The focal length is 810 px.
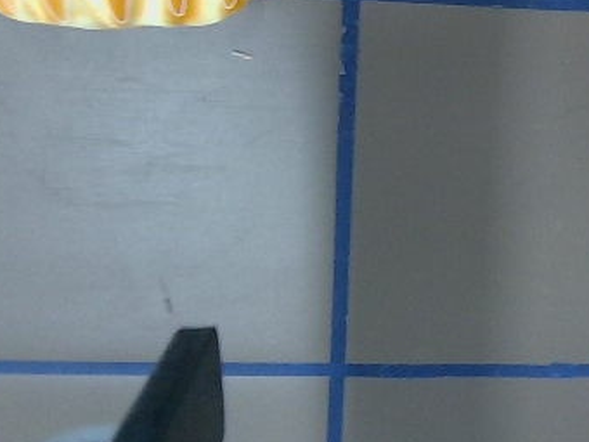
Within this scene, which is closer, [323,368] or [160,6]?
[160,6]

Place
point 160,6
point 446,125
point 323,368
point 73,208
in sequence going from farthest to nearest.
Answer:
point 323,368
point 73,208
point 446,125
point 160,6

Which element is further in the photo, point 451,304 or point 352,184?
point 451,304

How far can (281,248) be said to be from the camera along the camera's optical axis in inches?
19.50

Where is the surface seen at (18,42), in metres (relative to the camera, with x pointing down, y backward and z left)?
(-0.096, -0.448, 0.146)

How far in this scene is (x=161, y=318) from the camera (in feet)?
1.701

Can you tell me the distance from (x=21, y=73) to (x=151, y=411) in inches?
14.75

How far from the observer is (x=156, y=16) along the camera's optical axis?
0.412 metres

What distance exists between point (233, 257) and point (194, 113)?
0.092 m

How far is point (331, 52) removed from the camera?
443mm

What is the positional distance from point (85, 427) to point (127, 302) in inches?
3.74

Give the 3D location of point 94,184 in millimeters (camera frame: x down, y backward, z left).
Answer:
(-22, -482, 113)

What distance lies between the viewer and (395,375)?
1.741 feet

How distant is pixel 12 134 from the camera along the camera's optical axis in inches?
18.53

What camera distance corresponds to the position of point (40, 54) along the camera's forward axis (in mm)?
450

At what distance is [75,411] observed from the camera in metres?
0.549

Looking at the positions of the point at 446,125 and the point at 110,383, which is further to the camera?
the point at 110,383

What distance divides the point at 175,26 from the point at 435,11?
14.1 cm

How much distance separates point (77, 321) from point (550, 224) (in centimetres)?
29.3

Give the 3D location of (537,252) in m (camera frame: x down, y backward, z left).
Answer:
(0.020, -0.491, -0.150)

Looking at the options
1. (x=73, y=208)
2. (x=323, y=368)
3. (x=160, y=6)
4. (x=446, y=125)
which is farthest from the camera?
(x=323, y=368)

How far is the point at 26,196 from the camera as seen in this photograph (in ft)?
1.597

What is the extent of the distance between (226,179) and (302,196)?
0.045m
